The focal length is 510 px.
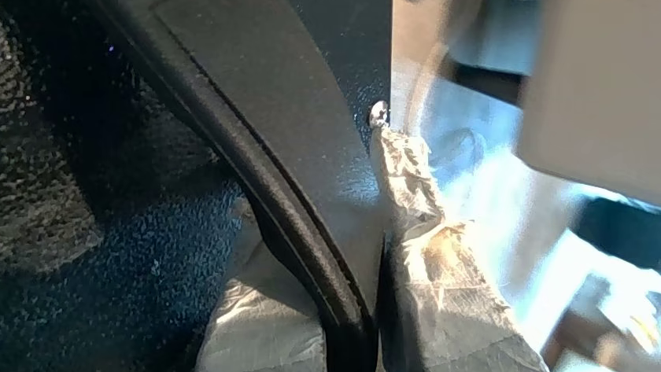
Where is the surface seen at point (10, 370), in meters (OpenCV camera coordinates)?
(-0.150, 0.087, 0.229)

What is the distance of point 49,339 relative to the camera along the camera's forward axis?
0.238 meters

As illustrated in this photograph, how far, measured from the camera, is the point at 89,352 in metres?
0.254

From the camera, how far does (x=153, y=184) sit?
0.232 metres

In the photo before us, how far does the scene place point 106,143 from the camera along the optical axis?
0.717ft

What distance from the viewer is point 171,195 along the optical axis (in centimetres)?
24.1

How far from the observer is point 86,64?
0.645 ft

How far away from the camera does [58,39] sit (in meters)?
0.187

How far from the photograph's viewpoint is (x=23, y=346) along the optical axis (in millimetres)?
229

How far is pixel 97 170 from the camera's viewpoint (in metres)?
0.221
